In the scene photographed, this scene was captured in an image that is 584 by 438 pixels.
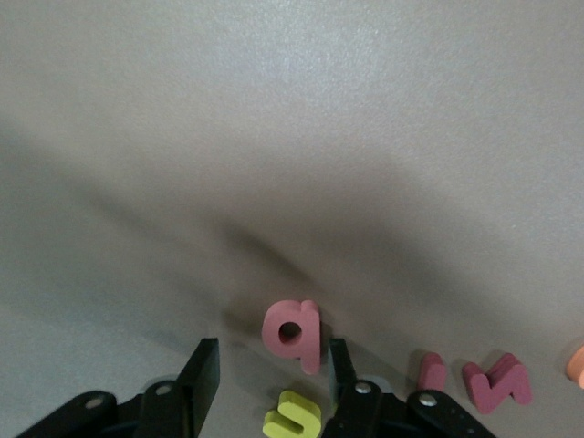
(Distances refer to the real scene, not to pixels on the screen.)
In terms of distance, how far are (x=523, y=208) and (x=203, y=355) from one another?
0.462ft

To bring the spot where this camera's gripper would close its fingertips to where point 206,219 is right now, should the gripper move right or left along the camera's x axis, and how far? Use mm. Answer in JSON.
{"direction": "left", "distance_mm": 26}

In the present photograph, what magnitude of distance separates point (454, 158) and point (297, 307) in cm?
8.7

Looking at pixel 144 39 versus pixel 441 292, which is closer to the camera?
pixel 144 39

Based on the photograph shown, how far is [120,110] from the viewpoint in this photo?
0.136 meters

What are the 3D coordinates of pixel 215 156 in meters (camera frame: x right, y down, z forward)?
(-0.031, -0.026, 0.139)

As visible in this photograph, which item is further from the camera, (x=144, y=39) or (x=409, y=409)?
(x=144, y=39)

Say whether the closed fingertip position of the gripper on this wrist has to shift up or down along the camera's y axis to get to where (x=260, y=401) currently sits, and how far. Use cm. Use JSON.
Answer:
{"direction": "down", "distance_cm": 2.4}

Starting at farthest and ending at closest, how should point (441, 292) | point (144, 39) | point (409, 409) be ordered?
point (441, 292), point (144, 39), point (409, 409)

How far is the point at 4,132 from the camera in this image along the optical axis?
0.141 m

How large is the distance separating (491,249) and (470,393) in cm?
6.8

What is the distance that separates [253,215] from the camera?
14.5 cm

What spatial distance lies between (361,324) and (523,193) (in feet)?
0.277

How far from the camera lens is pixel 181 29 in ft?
0.419

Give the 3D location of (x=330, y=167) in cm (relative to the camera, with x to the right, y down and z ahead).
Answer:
(1.4, -2.2, 13.9)

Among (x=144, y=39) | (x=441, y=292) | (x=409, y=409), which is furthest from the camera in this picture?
(x=441, y=292)

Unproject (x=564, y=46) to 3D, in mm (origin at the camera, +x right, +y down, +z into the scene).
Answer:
(95, -62, 124)

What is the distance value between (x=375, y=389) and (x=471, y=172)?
0.289ft

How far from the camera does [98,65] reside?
132 mm

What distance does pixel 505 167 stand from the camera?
136 millimetres

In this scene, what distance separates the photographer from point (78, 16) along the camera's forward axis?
0.128m

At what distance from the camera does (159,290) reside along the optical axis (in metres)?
0.156

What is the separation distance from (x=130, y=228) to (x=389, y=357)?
0.419ft

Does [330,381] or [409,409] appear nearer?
[409,409]

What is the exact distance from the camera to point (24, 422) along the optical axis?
0.180 m

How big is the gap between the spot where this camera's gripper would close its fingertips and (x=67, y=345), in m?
0.098

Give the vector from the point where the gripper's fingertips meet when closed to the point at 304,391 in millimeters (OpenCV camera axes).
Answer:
(15, 18, 4)
